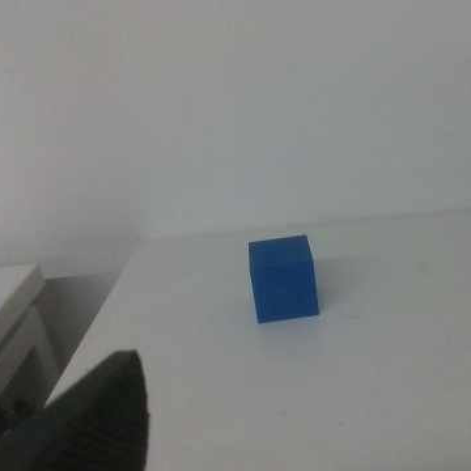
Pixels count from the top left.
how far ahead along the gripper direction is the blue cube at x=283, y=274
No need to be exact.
33 cm
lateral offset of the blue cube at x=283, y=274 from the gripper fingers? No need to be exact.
left: 2 cm
